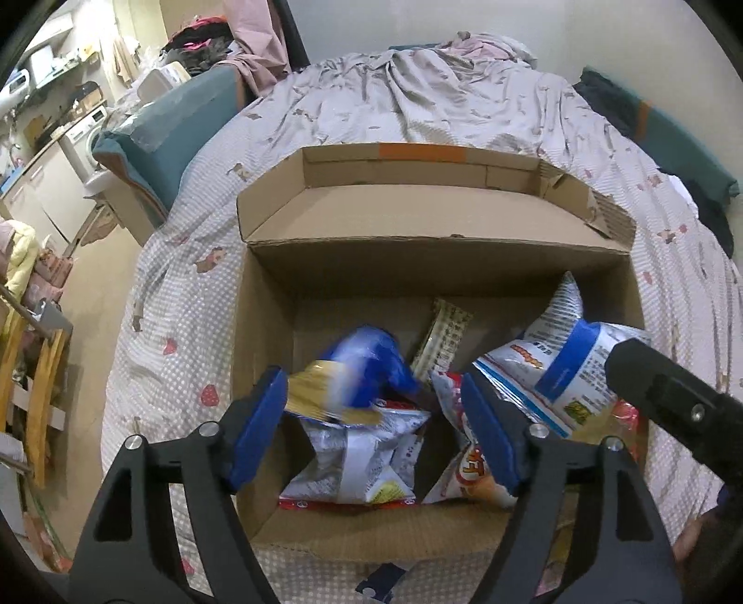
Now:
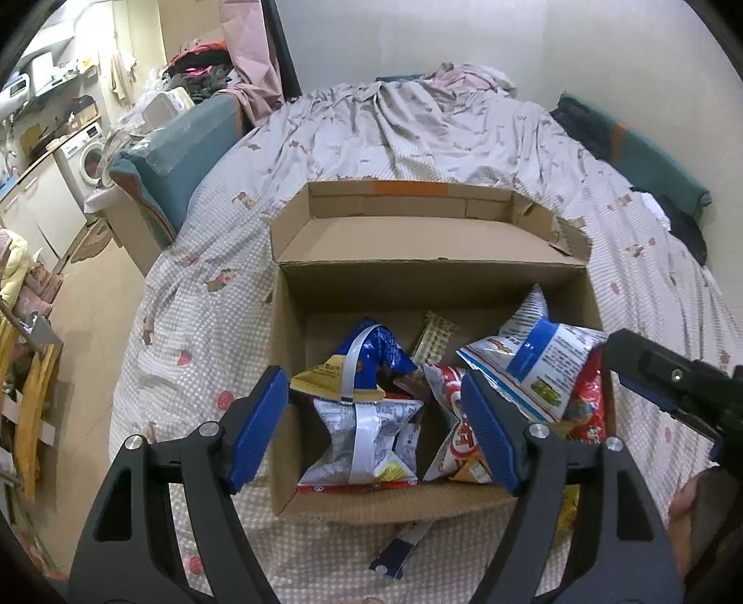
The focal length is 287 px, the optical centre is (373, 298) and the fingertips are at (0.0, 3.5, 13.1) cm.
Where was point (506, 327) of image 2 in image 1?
[534, 329]
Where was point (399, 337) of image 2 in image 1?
[402, 330]
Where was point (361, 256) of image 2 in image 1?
[353, 233]
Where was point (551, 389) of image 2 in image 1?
[588, 412]
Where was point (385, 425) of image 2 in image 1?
[383, 443]
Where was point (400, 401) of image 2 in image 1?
[402, 412]
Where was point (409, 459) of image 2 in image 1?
[407, 474]
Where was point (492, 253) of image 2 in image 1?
[518, 231]
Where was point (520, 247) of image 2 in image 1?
[550, 224]
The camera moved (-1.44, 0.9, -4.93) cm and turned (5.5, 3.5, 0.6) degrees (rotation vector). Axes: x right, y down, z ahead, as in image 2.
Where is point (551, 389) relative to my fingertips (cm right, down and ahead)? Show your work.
In image 1: (588, 412)
Lens distortion: too large to triangulate
Depth by eye: about 17.4 cm
Right of the camera: about 13.2 cm
Down from the camera: about 6.7 cm
Offset = (right, down, depth) - fingertips = (13.2, 6.7, 17.4) - (0.0, 3.5, 13.1) = (13.2, 3.2, 4.3) cm
Would closing now pinch that exact spot? no
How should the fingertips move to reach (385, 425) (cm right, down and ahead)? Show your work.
In image 1: (383, 443)
Lens distortion: small
With the camera's turn undone = (383, 443) rotated by (-5.5, -3.5, -0.6) degrees = (367, 479)
Parallax in y = 479 - 425 = 54 px
Pixels from centre = 479 - 298 = 181 px
Depth = (focal length * move down - pixels from centre * move ahead) / parallax = (287 * 0.9 - 181 * (-4.93)) / 54 = (258.3 - (-892.33)) / 54 = 1150.63 / 54 = 21.3 cm
Right of the camera: about 1.0 cm
Down from the camera: about 10.2 cm
Offset = (right, down, depth) - fingertips = (1.0, 10.2, 21.3) - (0.0, 3.5, 13.1) = (1.0, 6.7, 8.2) cm
Would closing now pinch that exact spot? no
